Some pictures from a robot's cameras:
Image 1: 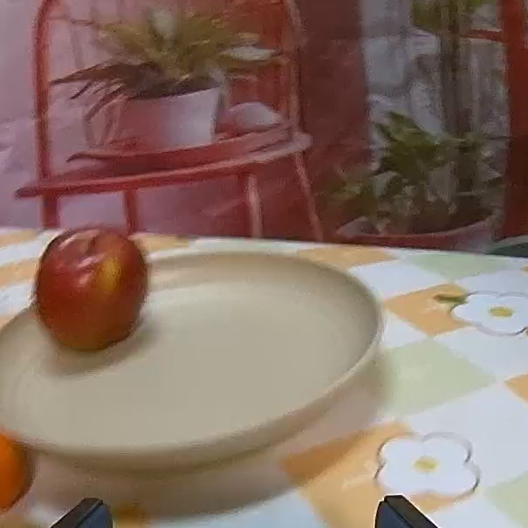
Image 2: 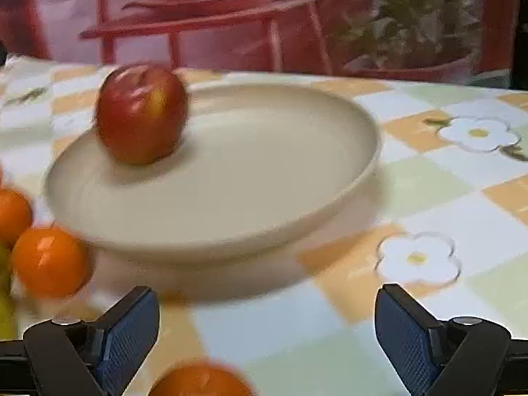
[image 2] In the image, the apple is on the left.
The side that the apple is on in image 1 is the left.
